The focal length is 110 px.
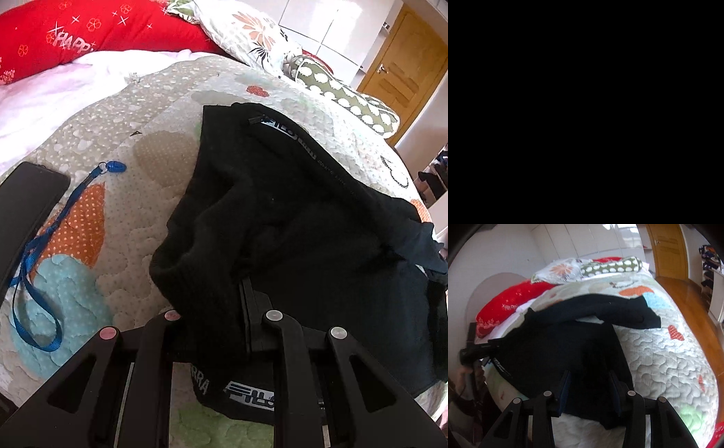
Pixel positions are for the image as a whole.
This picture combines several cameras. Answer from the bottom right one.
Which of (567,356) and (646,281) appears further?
(646,281)

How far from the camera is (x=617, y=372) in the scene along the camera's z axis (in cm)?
13.9

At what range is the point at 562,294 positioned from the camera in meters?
0.497

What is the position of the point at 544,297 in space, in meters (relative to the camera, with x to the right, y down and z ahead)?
(-0.279, -0.323, 0.607)

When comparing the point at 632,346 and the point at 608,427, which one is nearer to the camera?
the point at 608,427

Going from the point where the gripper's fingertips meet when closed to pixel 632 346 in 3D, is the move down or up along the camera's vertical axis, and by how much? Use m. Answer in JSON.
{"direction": "up", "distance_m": 0.036}

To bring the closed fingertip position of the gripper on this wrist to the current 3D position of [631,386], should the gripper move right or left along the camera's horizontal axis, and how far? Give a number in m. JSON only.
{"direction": "right", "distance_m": 0.055}

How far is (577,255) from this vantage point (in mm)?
1568

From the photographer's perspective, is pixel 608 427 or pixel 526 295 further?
pixel 526 295

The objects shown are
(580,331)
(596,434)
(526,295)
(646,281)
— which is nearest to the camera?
(596,434)

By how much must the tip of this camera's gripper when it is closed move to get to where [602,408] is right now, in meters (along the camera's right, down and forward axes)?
(0.018, 0.040, -0.017)

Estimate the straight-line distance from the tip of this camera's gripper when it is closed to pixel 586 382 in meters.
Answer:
0.021

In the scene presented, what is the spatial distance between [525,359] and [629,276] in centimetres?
57.3

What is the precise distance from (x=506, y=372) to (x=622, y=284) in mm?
494

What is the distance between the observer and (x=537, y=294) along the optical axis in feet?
2.435

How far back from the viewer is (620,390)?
0.082 meters

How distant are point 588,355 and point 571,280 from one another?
699 mm

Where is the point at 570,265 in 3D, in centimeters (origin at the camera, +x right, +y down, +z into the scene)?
(-13.4, -66.8, 68.3)

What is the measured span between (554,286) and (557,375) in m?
0.836

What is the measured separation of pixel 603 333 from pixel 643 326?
7.9cm

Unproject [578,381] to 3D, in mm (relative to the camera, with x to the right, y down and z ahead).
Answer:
(-13, 51, 149)

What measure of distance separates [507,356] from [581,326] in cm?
23.8

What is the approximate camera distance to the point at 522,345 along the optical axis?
10.07 inches

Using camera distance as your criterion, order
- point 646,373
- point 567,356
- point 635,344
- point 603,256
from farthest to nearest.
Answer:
point 603,256 → point 567,356 → point 635,344 → point 646,373

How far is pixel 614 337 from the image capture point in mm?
182

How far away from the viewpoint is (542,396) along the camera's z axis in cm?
7.0

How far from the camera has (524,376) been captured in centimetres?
18.7
